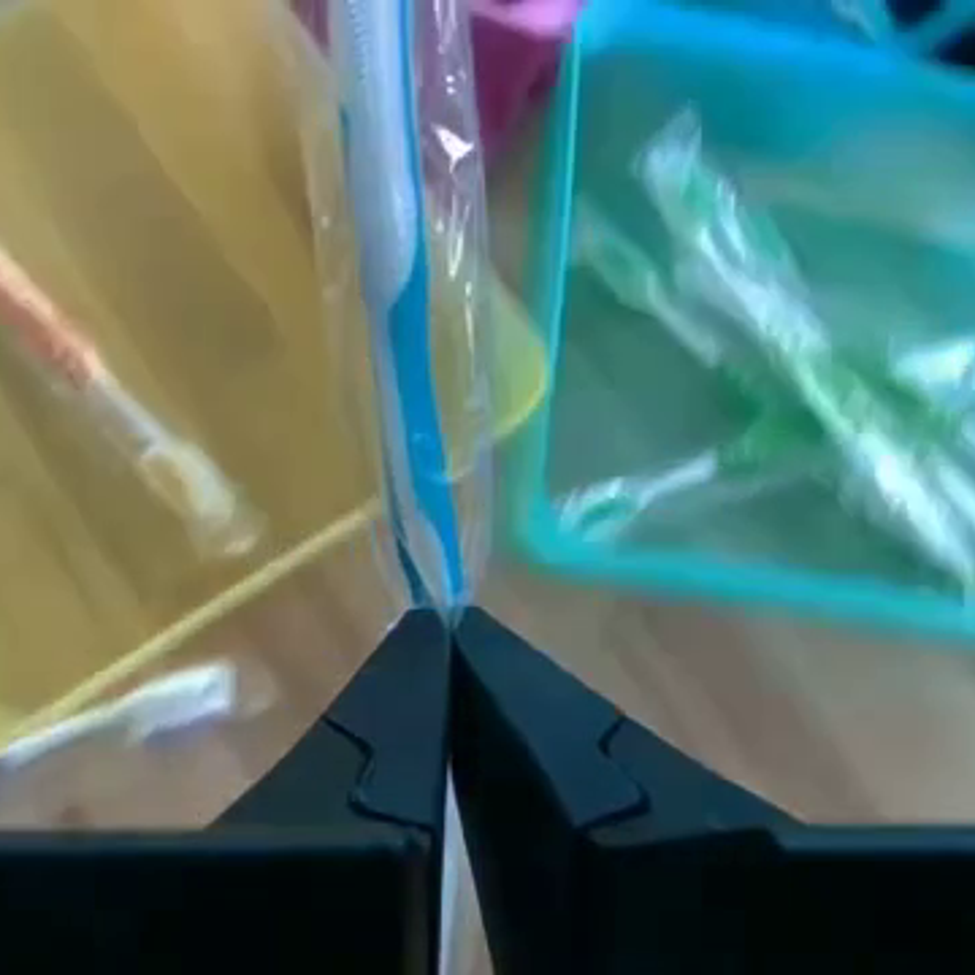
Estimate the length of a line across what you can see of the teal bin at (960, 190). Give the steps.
Actual size ≈ 18.9 cm
Edges: (845, 621), (938, 68)
Size in pixels = √((938 − 845)² + (621 − 68)²) = 561 px
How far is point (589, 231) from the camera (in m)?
0.320
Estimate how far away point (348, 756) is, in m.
0.067
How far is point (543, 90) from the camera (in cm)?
31.1
